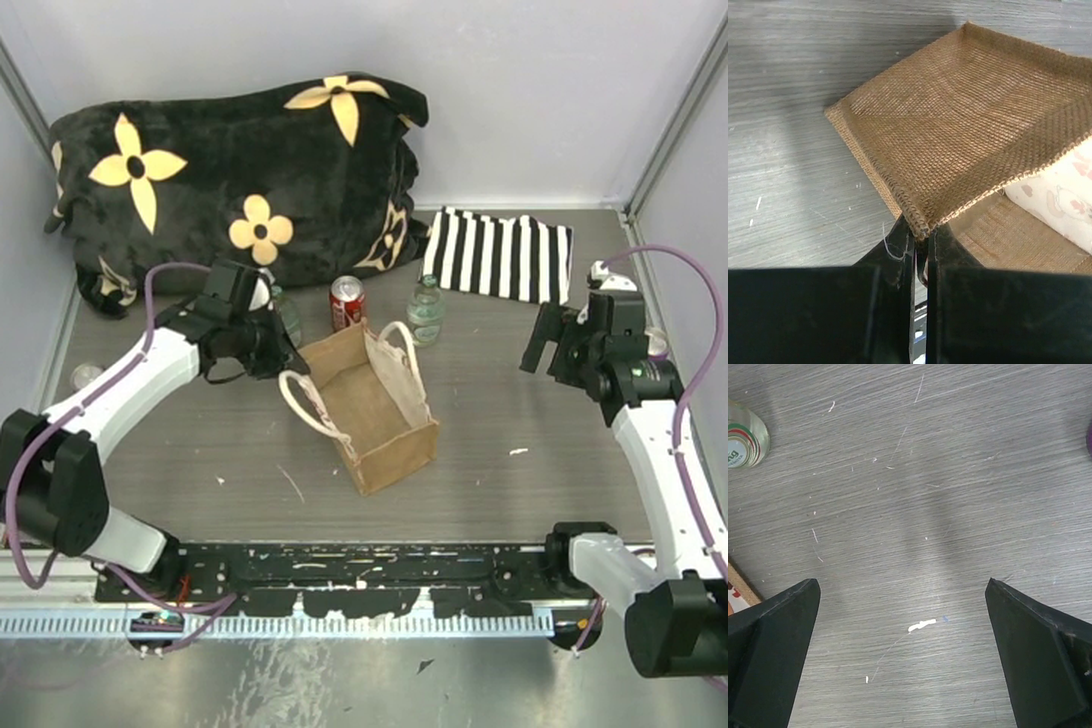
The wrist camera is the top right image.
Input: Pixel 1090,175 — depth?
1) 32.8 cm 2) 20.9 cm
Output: 2)
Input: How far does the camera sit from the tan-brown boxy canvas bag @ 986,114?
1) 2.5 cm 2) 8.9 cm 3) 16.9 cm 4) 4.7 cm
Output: 3)
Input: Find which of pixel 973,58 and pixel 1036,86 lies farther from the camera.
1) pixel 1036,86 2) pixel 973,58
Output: 2)
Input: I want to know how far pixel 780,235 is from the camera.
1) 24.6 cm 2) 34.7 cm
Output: 1)
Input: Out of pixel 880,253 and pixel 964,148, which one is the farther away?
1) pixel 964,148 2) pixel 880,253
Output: 1)
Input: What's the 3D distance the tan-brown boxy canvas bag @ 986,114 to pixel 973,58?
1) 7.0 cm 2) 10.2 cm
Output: 1)
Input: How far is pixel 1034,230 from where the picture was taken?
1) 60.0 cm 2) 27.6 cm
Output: 2)
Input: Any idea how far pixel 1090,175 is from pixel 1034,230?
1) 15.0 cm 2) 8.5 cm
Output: 2)
